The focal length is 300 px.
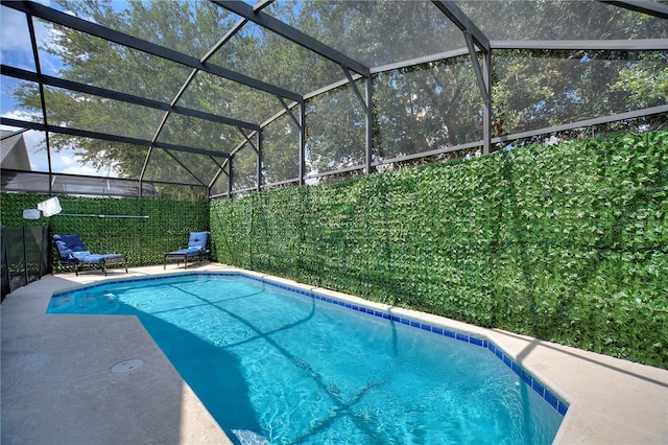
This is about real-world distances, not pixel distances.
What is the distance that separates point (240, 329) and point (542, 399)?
4.12 meters

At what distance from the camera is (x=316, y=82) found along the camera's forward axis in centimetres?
766

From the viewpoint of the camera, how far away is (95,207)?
1016 cm

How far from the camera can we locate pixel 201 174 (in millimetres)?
12188

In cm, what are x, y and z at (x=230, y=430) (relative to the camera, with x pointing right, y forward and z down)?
(-90, 262, 181)

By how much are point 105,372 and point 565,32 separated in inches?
287

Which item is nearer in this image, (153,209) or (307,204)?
(307,204)

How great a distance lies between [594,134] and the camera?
14.2 ft

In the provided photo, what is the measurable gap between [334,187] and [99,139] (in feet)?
25.7

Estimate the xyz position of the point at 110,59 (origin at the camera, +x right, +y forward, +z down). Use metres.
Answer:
(-5.14, 6.91, -3.75)

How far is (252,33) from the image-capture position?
6586 millimetres

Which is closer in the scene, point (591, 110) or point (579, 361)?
point (579, 361)

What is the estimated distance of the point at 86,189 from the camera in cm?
1026

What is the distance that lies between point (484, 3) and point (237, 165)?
903 centimetres

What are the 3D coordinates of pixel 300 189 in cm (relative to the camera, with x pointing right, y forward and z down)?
(-87, 774, -84)

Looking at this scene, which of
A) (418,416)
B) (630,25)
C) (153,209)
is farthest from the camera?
(153,209)

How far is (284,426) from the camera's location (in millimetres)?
2688

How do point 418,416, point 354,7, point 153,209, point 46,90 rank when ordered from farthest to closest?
point 153,209 > point 46,90 > point 354,7 > point 418,416

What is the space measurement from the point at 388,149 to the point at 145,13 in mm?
5805

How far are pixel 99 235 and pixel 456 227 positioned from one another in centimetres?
1128

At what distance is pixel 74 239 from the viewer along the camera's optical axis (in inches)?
370

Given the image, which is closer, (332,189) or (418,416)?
(418,416)

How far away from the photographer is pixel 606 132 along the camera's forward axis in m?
4.24
